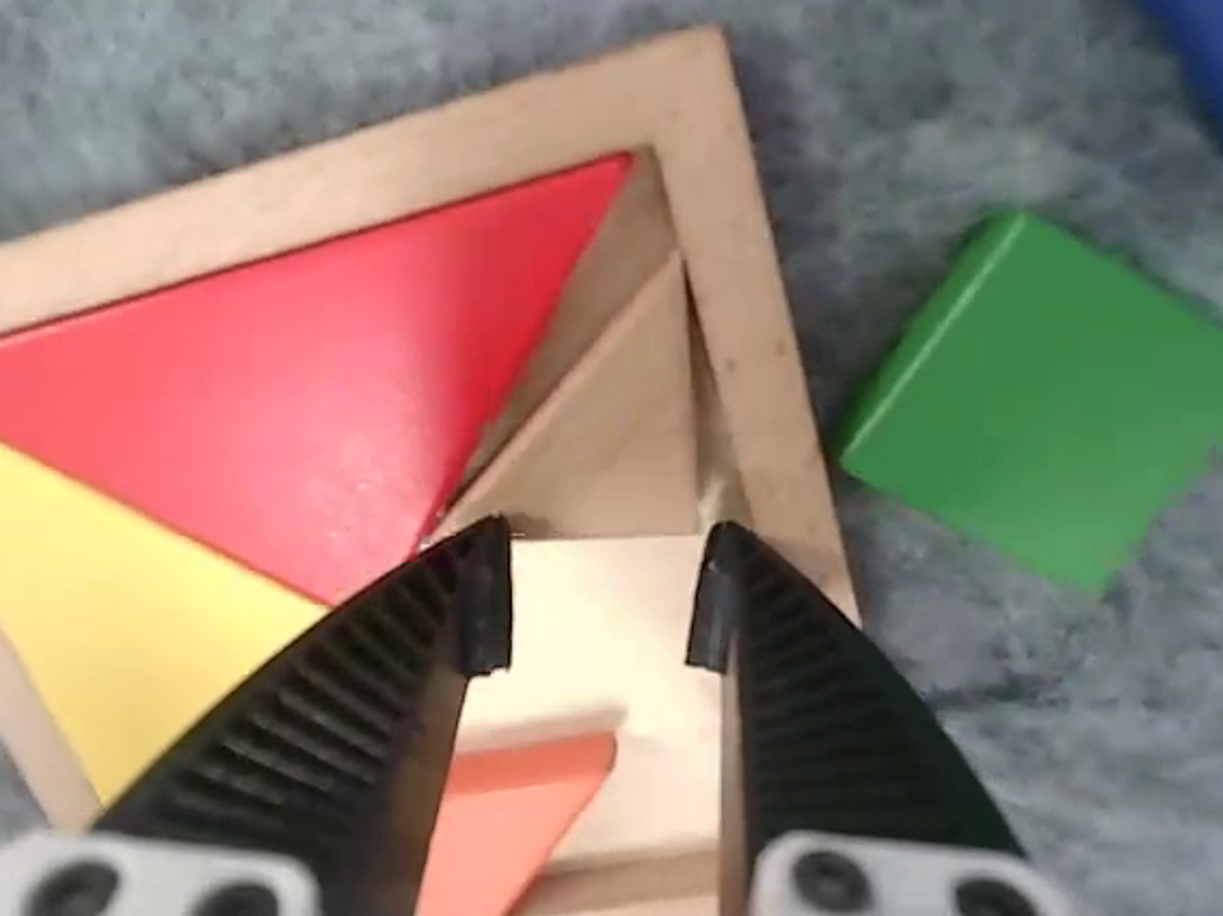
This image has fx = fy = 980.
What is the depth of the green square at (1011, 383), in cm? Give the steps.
Physical span: about 3.6 cm
Opposite edges: (910, 324), (1186, 486)
Apparent span = sqrt((1186 - 910)^2 + (486 - 324)^2) = 320 px
Distance from the camera = focal length * physical span / apparent span = 980 * 3.6 / 320 = 11.0 cm
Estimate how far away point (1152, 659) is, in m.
0.133
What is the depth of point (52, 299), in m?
0.122
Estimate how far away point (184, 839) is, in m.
0.077
